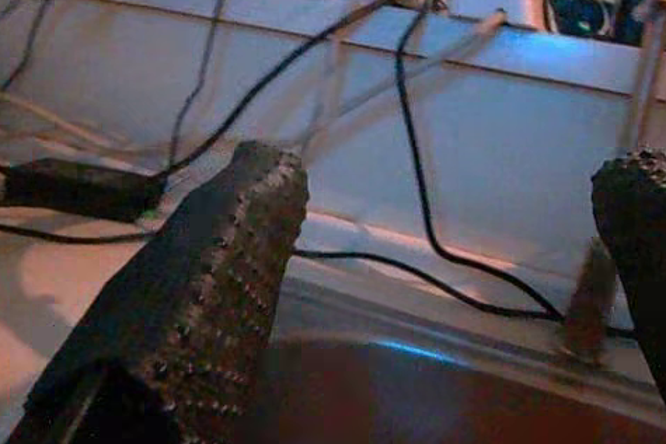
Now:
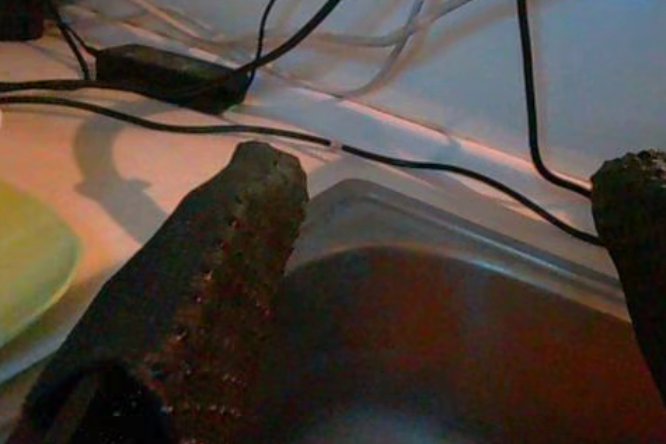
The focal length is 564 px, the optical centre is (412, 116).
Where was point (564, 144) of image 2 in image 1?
[460, 223]
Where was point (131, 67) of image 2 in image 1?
[41, 183]
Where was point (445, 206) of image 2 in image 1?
[356, 291]
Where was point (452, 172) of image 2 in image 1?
[364, 259]
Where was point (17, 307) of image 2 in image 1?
out of view
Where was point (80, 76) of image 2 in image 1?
out of view
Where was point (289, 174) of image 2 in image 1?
on the gripper
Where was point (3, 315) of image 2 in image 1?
out of view
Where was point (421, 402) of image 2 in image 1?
out of view
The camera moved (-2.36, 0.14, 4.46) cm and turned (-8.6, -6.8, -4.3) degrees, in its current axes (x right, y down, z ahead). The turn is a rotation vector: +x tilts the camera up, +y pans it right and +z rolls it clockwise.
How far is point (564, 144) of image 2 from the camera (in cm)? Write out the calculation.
In image 1: (460, 223)
Lens distortion: small
Corrected for the turn = (460, 223) rotated by (8.6, 6.8, 4.3) degrees = (522, 144)
Shift in x = 522 − 564 = -42 px
Pixels from centre = 522 − 412 = 110 px
Depth = (focal length × move right − pixels from centre × move ahead) / shift = (564 × (-2.36) − 110 × 4.46) / (-42) = (-1331.04 − 490.6) / (-42) = -1821.64 / (-42) = 43.4 cm
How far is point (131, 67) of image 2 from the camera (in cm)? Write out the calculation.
In image 1: (41, 183)
Lens distortion: small
Corrected for the turn = (41, 183) rotated by (8.6, 6.8, 4.3) degrees = (131, 73)
Shift in y = 73 − 67 = 6 px, too small to triangulate
Depth by eye ≈ 51.5 cm
